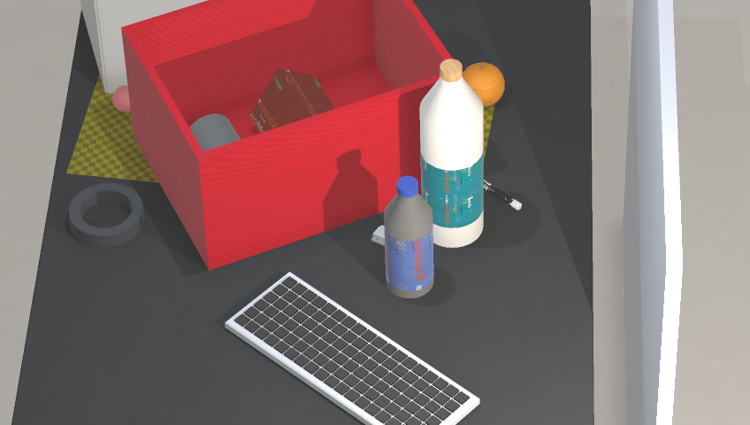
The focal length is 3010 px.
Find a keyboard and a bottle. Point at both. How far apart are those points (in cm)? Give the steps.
Keyboard: pixel (348, 359), depth ≈ 412.9 cm
Bottle: pixel (453, 158), depth ≈ 416.5 cm
Gap in the image plane ≈ 31.2 cm
Depth gap = 416.5 − 412.9 = 3.6 cm
Straight-line distance = √(gap in the image plane² + depth gap²) = √(31.2² + 3.6²) = 31.4 cm
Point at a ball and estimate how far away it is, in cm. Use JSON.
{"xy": [121, 98], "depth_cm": 447.9}
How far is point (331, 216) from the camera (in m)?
4.306
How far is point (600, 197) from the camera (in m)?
5.367
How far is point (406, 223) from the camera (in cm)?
412.7
